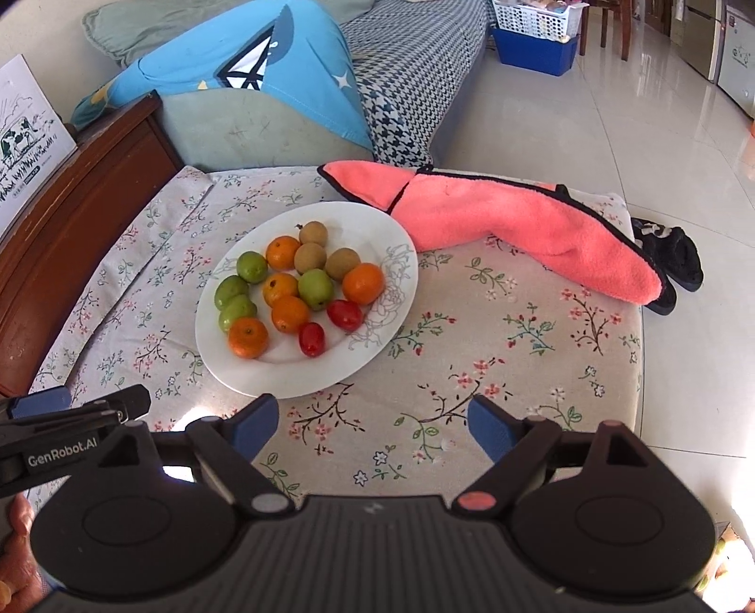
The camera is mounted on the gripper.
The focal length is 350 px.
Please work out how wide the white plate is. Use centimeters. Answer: 20.4
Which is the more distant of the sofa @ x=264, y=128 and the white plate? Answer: sofa
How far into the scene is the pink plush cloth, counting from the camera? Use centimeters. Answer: 25.0
